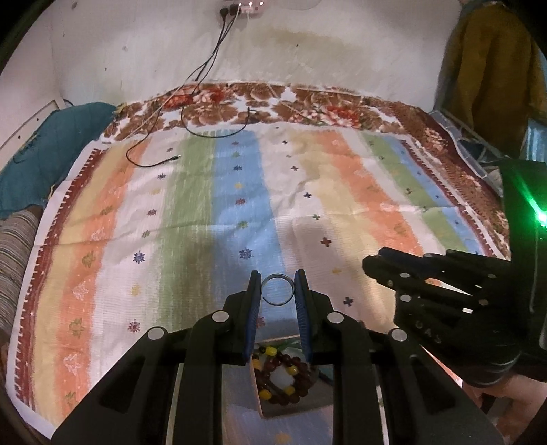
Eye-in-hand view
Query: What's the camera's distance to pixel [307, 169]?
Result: 503 millimetres.
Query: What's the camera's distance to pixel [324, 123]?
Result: 704 millimetres.
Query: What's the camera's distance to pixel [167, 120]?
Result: 623 millimetres.
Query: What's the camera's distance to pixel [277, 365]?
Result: 222 millimetres.
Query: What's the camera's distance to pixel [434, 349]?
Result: 63 millimetres.
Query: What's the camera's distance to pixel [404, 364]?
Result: 47 millimetres.
